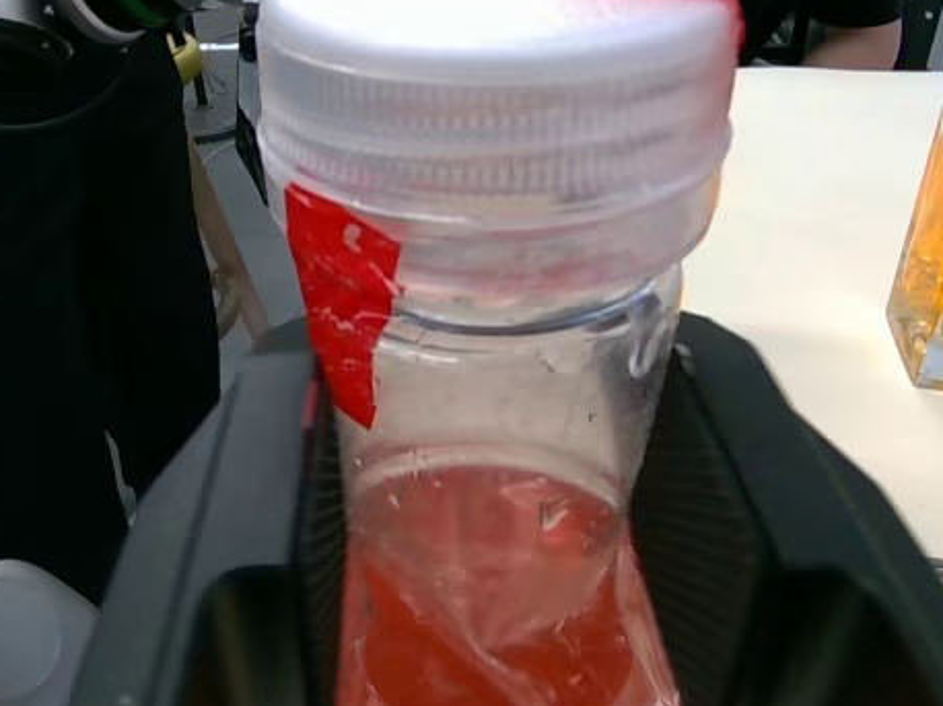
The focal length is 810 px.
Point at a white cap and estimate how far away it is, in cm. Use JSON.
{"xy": [526, 120], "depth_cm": 5.4}
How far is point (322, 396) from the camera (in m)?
0.070
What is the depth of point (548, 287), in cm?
6.1
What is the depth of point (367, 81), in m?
0.055
